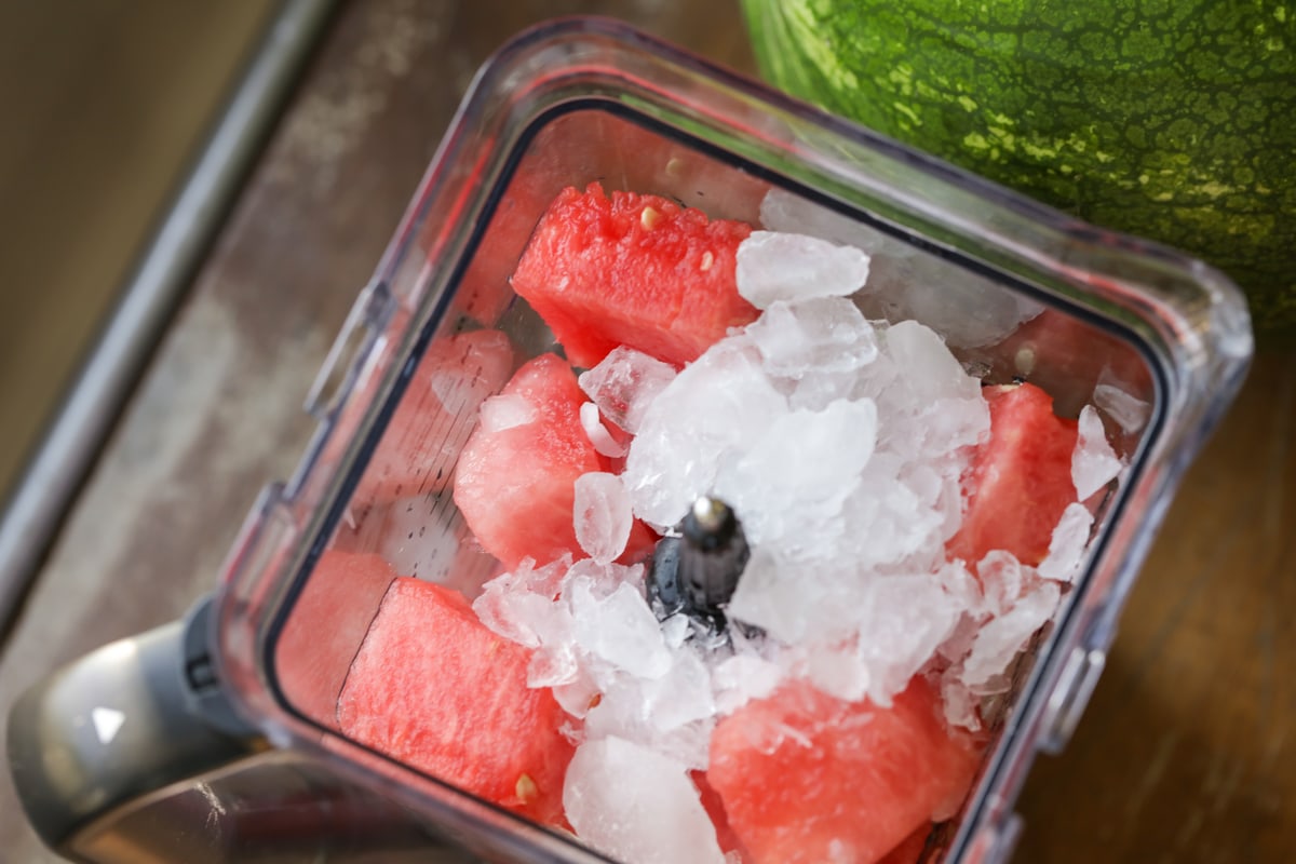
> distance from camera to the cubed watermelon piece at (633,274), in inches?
The cubed watermelon piece at (633,274) sits about 17 in away.
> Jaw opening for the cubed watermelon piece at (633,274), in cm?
Looks like 6 cm.
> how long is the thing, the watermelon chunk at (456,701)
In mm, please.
About 64 mm, I think.
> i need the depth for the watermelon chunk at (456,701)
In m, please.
Around 0.43 m.
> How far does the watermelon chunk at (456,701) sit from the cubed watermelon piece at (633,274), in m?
About 0.11 m, straight-line.
